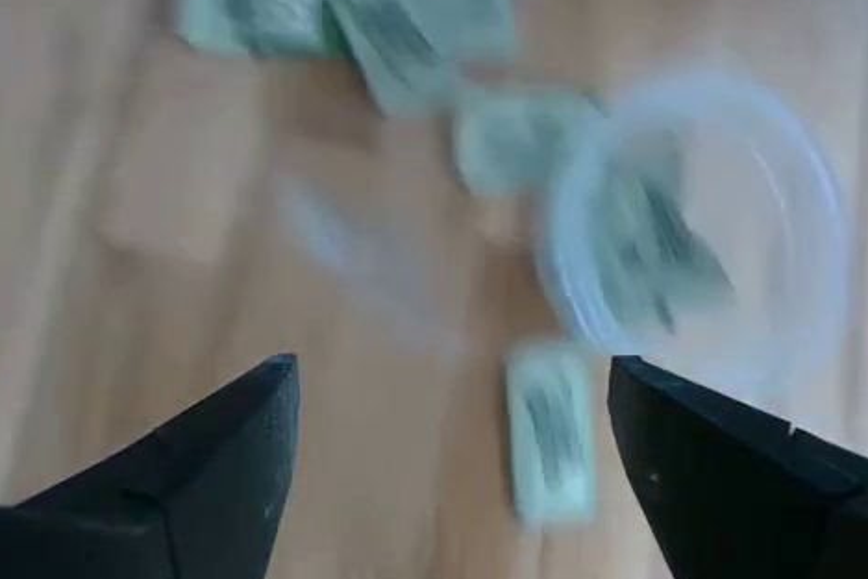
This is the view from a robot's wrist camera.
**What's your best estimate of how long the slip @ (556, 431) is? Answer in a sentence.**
The overall length of the slip @ (556, 431) works out to 6.6 centimeters.

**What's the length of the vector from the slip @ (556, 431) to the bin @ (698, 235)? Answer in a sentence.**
The segment joining the slip @ (556, 431) and the bin @ (698, 235) has a length of 10.3 centimeters.

